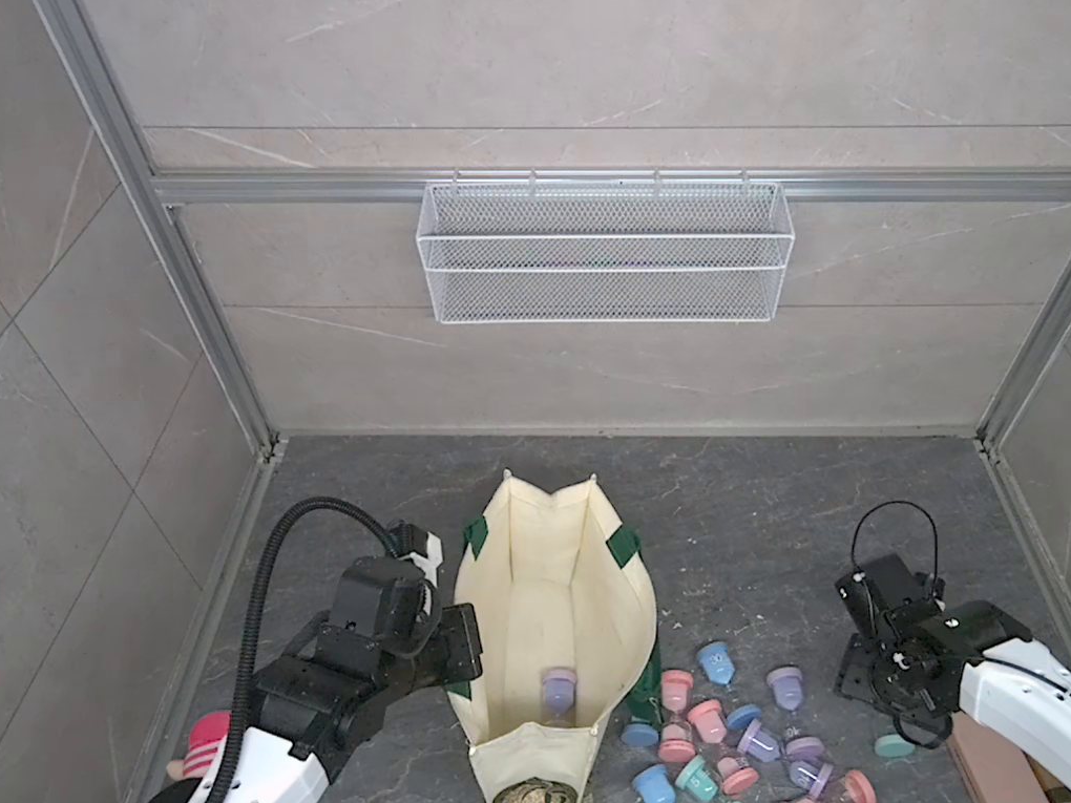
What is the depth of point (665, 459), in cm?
120.4
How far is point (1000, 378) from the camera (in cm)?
119.8
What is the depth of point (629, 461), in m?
1.212
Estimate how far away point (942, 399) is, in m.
1.245
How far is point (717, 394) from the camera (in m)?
1.190
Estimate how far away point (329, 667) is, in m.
0.574
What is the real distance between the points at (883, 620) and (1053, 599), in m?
0.592
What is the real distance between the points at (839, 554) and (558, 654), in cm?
42.8
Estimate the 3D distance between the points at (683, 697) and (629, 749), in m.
0.089
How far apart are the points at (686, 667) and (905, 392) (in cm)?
58.5
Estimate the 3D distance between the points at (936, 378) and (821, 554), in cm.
34.8
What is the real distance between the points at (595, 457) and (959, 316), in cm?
57.2
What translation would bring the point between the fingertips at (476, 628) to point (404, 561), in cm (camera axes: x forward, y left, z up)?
-11.9, 4.4, 7.8
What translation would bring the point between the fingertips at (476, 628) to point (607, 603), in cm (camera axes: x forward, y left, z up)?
9.1, -13.6, 1.4
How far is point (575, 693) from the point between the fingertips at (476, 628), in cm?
20.2
